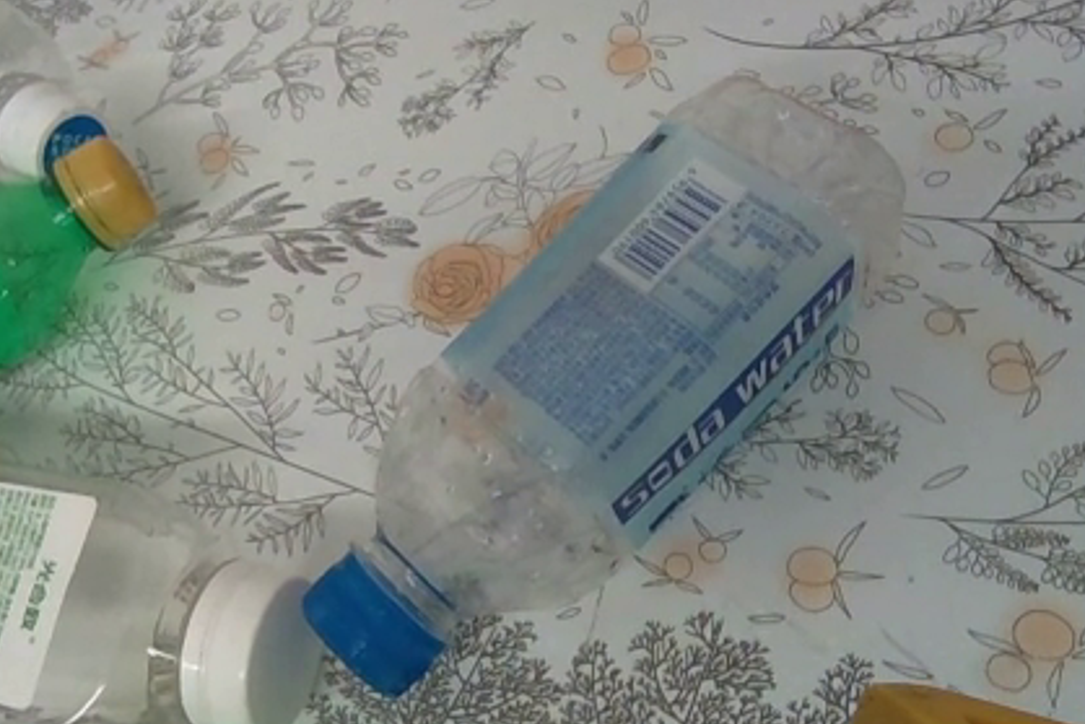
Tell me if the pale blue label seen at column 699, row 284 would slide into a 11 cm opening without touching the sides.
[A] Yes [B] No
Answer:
A
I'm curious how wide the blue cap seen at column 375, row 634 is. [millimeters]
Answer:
19 mm
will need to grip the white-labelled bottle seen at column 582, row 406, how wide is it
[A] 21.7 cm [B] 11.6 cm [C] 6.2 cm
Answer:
C
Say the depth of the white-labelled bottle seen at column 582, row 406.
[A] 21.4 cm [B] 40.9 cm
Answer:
A
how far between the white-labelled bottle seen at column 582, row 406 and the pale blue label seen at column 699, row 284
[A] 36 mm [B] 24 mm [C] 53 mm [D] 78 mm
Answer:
A
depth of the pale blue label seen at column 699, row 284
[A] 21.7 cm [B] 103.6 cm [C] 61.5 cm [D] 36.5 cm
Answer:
A
